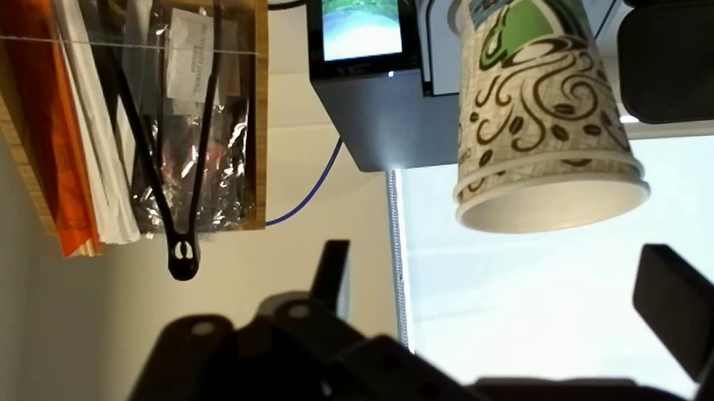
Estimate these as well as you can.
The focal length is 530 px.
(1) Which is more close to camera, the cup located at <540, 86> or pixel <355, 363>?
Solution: Pixel <355, 363>
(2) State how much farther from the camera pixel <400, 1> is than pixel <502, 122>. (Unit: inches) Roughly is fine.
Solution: 6 inches
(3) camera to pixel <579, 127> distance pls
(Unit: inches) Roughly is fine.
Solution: 9 inches
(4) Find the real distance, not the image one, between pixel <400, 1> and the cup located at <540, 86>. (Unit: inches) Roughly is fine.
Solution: 8 inches
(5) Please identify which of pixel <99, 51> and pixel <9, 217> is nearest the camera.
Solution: Pixel <99, 51>
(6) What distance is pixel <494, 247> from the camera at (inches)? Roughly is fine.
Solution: 40 inches
